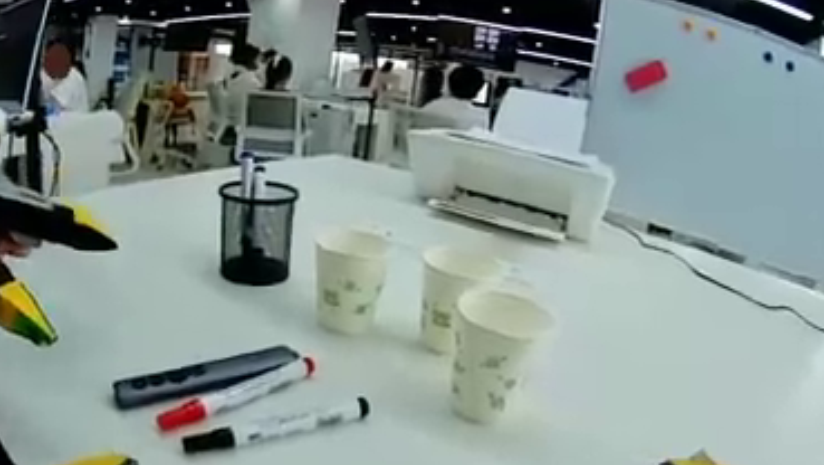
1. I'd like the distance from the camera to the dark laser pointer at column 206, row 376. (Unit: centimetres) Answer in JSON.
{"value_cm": 31.7}
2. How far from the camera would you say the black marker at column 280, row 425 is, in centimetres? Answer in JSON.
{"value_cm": 28.7}
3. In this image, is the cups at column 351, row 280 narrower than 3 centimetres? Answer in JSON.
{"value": false}
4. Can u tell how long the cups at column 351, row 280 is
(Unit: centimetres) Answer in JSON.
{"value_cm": 10.2}
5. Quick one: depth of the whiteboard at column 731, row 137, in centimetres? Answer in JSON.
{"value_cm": 95.5}
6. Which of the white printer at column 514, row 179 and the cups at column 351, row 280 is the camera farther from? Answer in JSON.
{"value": "white printer"}
